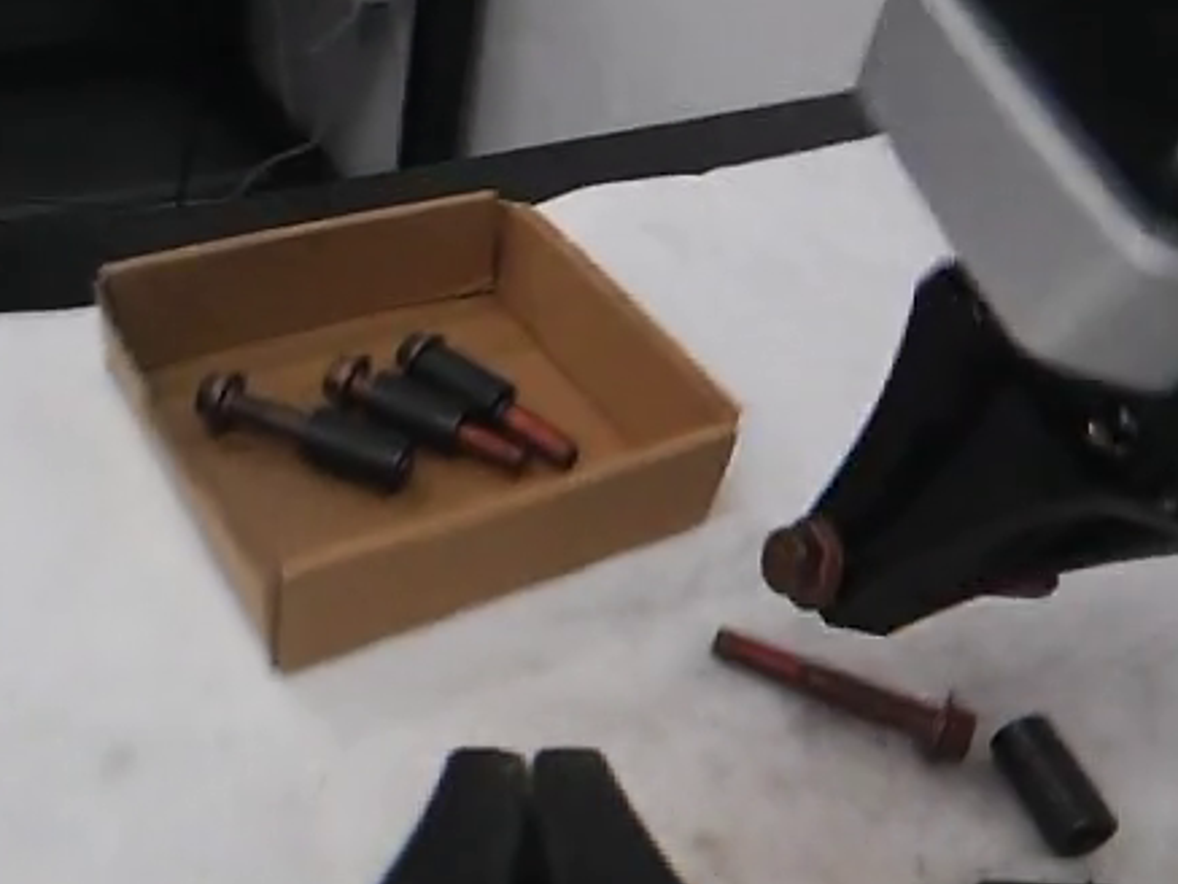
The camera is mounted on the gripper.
Let me know whether the sleeve near (1052,782) exceeds 4 cm in width.
A: No B: Yes
-> A
distance camera the cardboard box near (502,534)
A: 64.1 cm B: 22.0 cm C: 37.5 cm
-> C
Give the 3D distance separating the sleeve near (1052,782) and the cardboard box near (502,534).
A: 1.8 cm B: 15.9 cm C: 7.6 cm D: 3.7 cm
-> B
